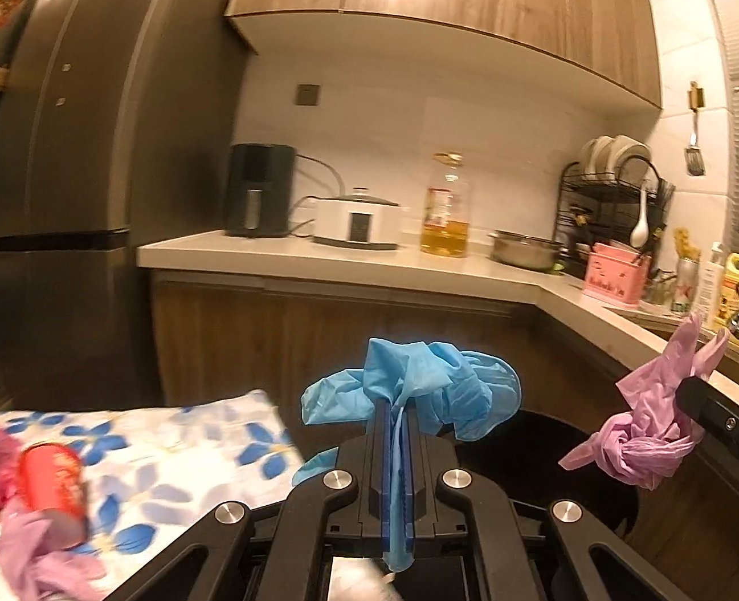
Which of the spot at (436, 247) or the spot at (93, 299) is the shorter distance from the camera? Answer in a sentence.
For the spot at (436, 247) versus the spot at (93, 299), closer to the camera is the spot at (93, 299).
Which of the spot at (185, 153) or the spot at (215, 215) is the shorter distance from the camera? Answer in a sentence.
For the spot at (185, 153) versus the spot at (215, 215), closer to the camera is the spot at (185, 153).
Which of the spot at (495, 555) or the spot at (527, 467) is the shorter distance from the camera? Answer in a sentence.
For the spot at (495, 555) versus the spot at (527, 467), closer to the camera is the spot at (495, 555).
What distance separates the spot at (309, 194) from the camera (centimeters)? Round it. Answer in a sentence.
The range from the camera to the spot at (309, 194) is 124 centimetres.
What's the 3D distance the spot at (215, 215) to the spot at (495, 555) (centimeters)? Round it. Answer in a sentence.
Measured point to point, the spot at (215, 215) and the spot at (495, 555) are 132 centimetres apart.
